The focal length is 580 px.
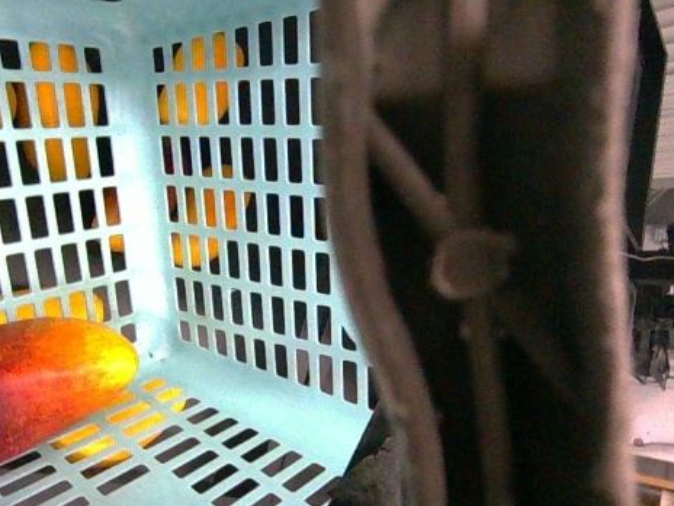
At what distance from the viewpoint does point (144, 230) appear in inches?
13.47

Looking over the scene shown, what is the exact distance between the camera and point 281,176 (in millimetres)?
283

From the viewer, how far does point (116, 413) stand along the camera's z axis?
30.9 centimetres

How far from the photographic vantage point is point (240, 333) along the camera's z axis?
1.089 ft

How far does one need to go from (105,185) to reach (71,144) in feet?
0.087

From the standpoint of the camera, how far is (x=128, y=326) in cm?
34.6

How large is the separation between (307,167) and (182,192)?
0.090m

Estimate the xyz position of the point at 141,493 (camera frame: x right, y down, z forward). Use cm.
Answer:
(-8.8, 10.8, 25.8)

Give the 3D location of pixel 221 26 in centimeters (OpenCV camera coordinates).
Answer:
(-5.5, -10.8, 28.7)

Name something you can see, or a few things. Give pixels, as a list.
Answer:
- brown handle [482, 266]

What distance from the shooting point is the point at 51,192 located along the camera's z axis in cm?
29.7

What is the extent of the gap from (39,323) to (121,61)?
5.57 inches

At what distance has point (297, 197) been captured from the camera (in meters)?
0.286

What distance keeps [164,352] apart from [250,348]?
62 millimetres

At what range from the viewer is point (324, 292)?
0.952 ft
